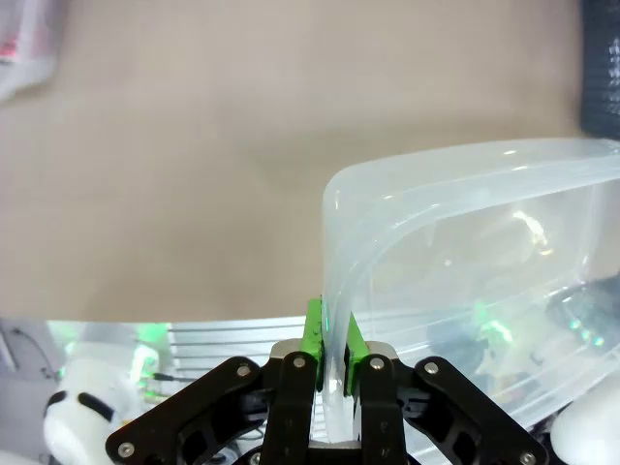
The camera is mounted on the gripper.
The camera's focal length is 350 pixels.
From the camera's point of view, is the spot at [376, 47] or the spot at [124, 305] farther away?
spot at [124, 305]
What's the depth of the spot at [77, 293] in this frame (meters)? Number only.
0.363
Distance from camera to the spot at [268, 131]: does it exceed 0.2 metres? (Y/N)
Y
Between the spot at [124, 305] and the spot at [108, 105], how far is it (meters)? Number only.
0.233
